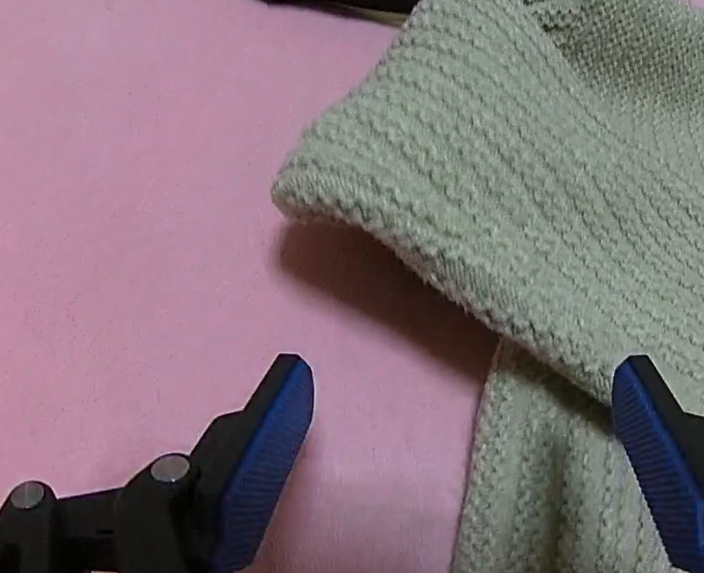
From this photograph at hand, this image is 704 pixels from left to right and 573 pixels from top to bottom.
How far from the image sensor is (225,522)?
0.248 ft

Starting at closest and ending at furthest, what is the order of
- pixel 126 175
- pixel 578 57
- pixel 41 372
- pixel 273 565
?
pixel 273 565, pixel 41 372, pixel 126 175, pixel 578 57

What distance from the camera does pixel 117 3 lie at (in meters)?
0.26

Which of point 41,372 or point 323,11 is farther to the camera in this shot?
point 323,11

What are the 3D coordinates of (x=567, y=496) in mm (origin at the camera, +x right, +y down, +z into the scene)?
(61, 65, 140)

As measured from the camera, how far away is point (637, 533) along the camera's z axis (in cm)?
13.1

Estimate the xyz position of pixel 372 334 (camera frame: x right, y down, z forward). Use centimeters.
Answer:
(0.7, 1.6, 17.9)

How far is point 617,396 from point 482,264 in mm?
59

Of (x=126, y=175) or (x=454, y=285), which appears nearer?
(x=454, y=285)

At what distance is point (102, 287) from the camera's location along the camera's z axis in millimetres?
180

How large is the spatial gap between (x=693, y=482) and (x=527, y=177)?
0.414 feet

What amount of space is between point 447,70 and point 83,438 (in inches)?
7.05

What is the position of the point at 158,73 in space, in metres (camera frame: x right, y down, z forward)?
(-0.100, -0.100, 0.235)

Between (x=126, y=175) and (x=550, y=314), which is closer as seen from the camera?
(x=550, y=314)

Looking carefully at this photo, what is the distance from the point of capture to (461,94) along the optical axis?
0.570 feet

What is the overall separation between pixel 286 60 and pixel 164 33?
0.07 metres

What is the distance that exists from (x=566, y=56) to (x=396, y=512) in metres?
0.22

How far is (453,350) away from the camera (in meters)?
0.18

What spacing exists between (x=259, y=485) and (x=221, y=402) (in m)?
0.08

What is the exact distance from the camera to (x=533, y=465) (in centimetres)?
14.6

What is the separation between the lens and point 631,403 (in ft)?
0.32

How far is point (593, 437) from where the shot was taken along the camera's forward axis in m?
0.15

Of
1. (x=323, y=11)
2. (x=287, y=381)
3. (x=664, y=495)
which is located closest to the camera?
(x=664, y=495)
